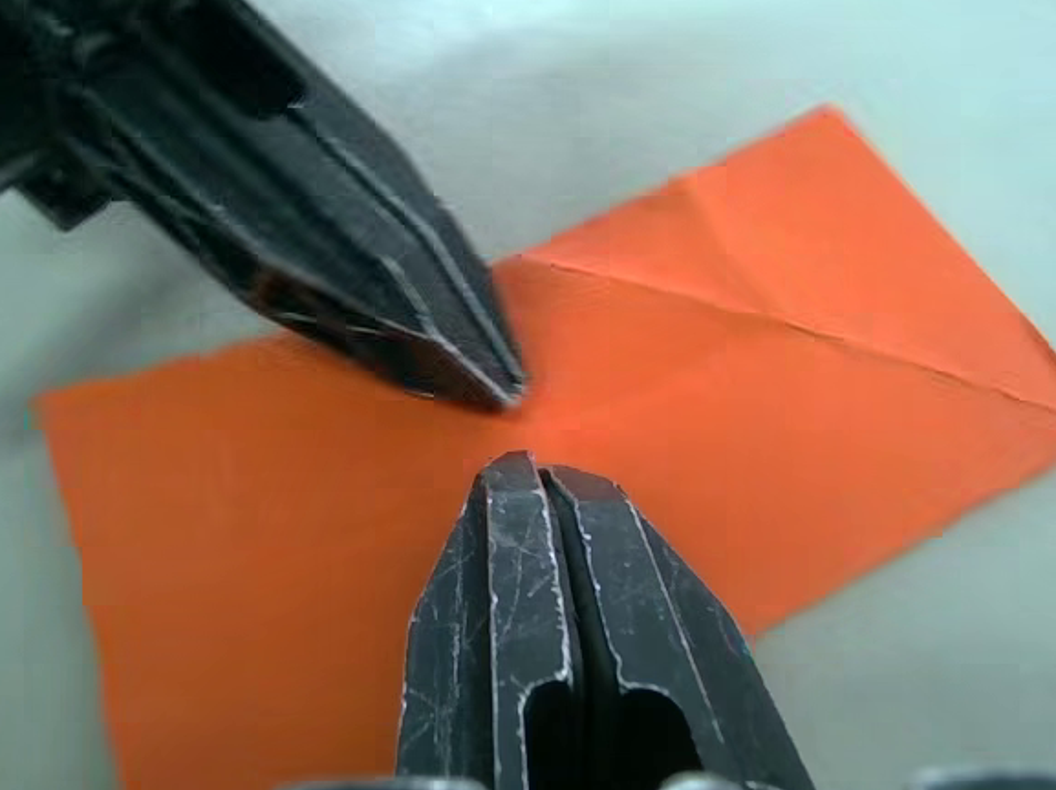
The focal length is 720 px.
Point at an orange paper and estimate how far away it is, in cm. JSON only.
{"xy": [767, 346], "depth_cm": 11.4}
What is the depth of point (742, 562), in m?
0.10
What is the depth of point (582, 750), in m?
0.06
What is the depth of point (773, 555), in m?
0.10
